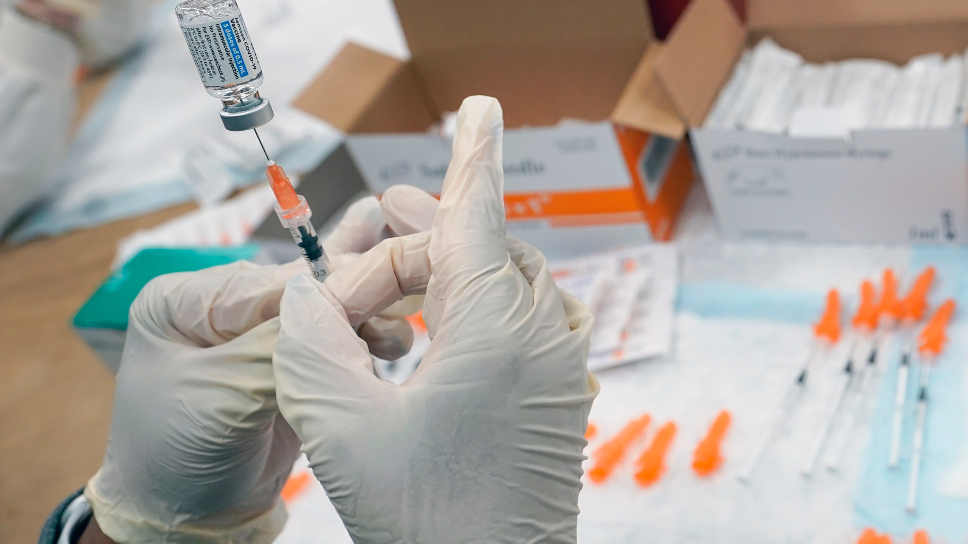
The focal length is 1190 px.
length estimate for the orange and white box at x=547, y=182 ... 22 centimeters
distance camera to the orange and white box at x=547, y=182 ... 75 centimeters
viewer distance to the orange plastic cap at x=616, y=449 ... 63 centimeters
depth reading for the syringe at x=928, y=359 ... 62 centimeters
